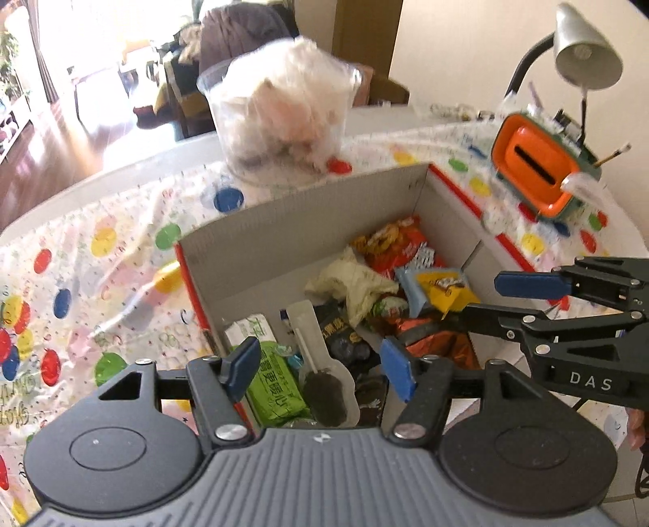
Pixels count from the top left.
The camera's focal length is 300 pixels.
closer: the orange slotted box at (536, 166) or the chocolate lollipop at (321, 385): The chocolate lollipop
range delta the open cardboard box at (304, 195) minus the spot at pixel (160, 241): -8.5cm
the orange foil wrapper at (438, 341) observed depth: 25.3cm
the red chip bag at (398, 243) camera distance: 32.9cm
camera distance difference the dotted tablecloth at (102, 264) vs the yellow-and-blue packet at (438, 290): 5.9cm
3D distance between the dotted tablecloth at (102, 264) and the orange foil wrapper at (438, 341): 41.4cm
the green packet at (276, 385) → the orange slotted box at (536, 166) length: 52.2cm
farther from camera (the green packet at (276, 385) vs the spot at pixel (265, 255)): The spot at pixel (265, 255)
